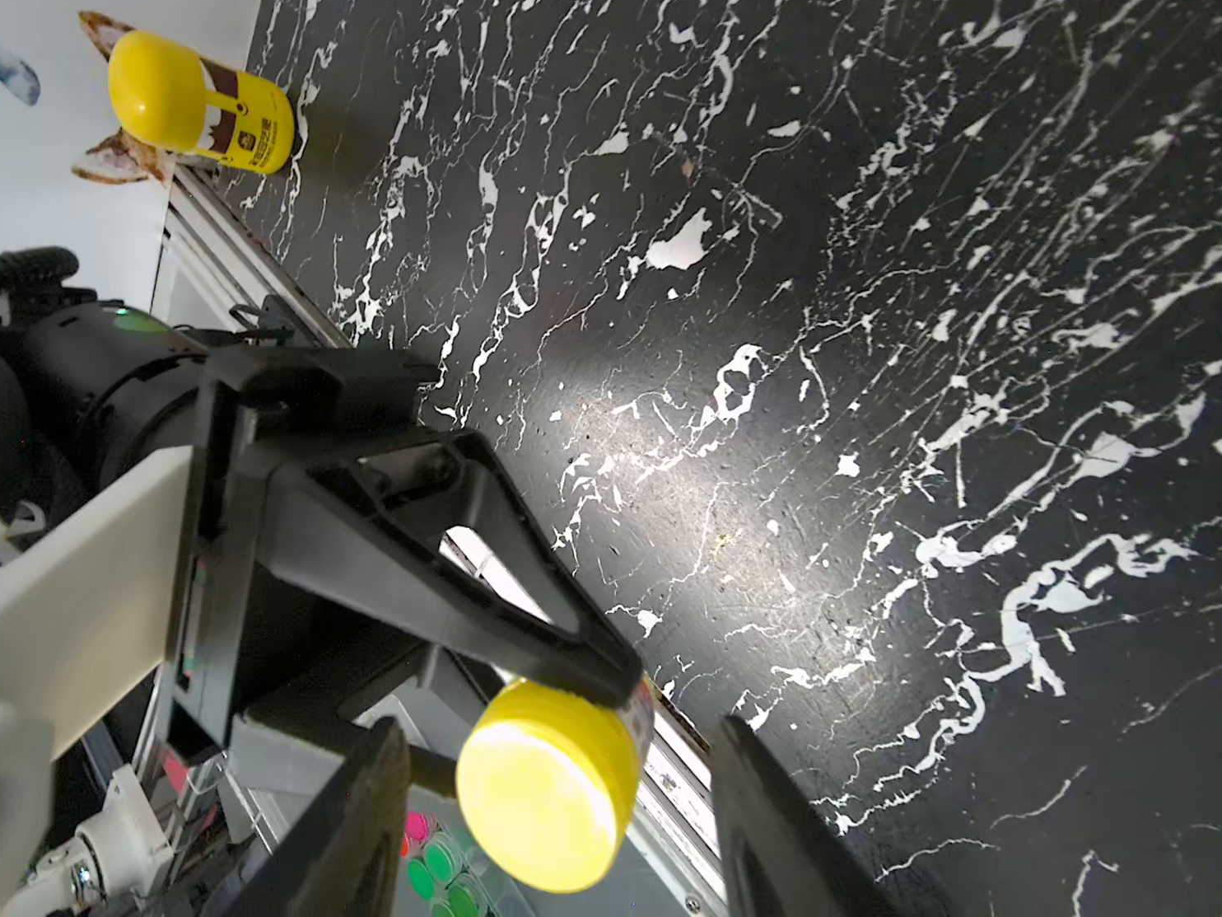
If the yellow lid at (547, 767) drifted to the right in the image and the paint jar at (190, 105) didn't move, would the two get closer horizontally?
no
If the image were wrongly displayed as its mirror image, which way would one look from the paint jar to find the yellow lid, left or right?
left
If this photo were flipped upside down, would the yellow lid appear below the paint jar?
no
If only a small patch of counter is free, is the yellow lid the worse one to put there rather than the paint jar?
no
